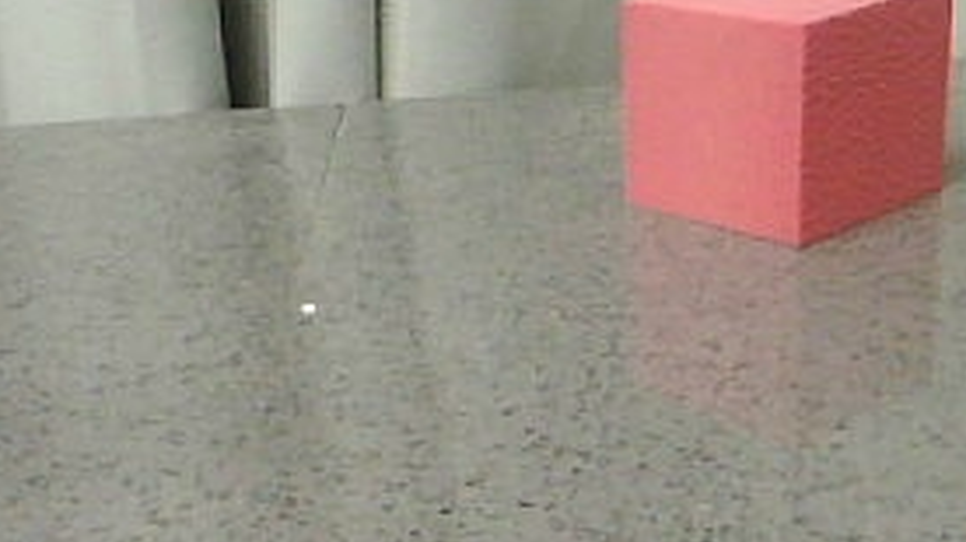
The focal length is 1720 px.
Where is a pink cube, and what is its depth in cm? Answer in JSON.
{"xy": [785, 82], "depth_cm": 43.8}
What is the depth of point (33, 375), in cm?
42.5
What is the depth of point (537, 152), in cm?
54.9
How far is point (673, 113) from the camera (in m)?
0.473
